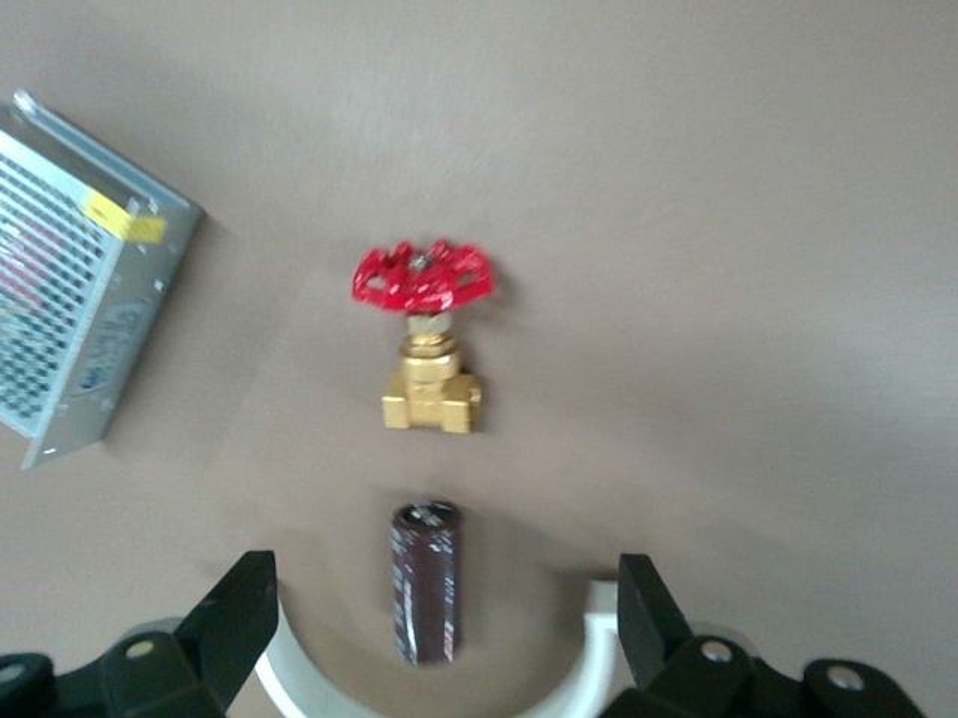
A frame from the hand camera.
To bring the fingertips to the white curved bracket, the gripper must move 0.077m left, 0.097m down and 0.096m forward.
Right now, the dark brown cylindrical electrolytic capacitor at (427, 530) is 0.073m from the gripper tips.
